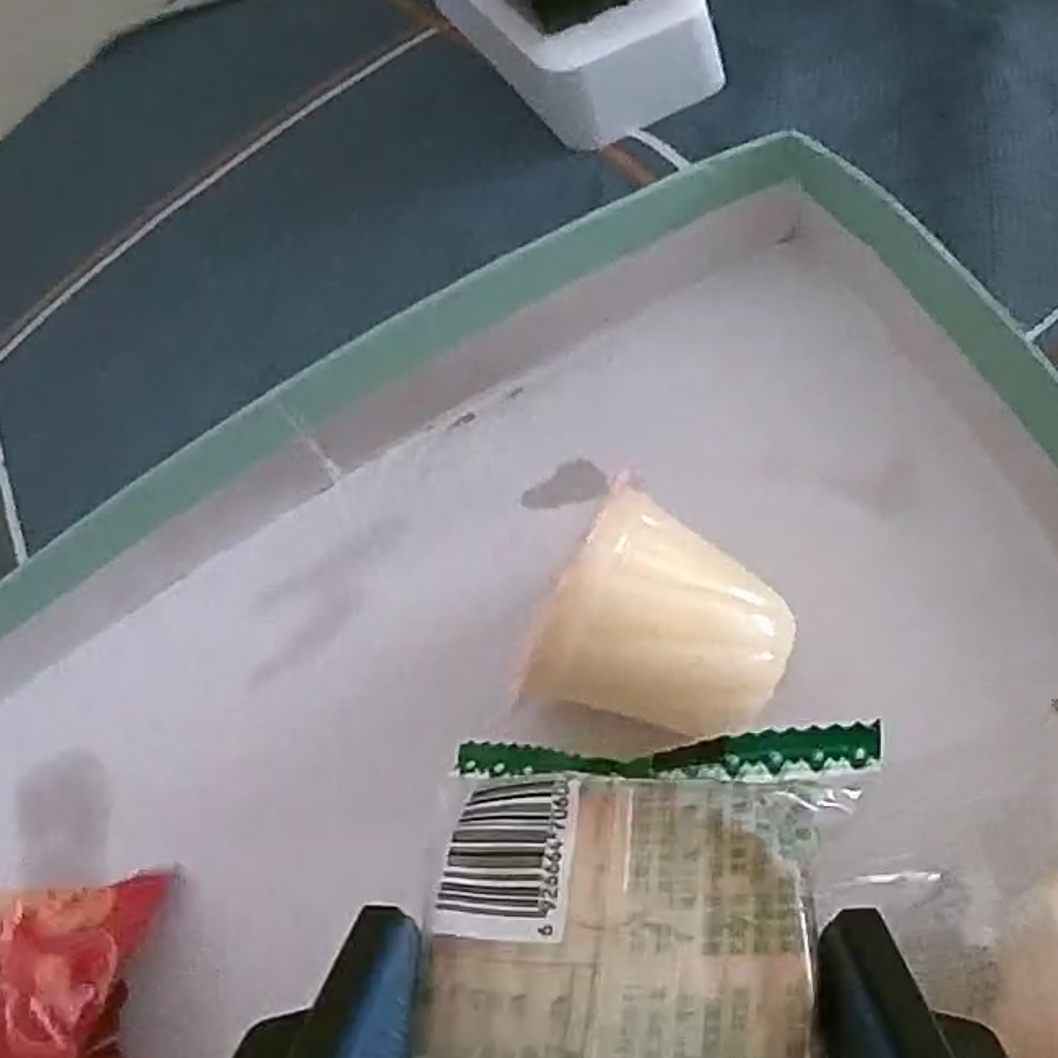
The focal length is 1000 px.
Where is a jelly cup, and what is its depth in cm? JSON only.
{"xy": [655, 626], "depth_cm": 15.6}
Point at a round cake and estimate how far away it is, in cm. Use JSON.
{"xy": [623, 985], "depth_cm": 10.7}
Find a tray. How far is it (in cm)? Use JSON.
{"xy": [948, 333], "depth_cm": 18.1}
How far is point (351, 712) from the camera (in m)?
0.201
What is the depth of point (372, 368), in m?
0.202
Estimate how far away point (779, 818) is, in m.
0.120
